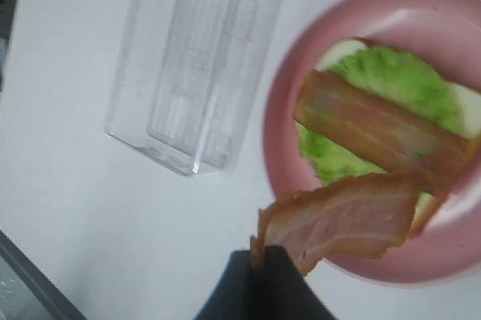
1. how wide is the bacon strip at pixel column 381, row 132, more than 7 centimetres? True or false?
False
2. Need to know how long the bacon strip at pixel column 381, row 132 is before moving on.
12.7 centimetres
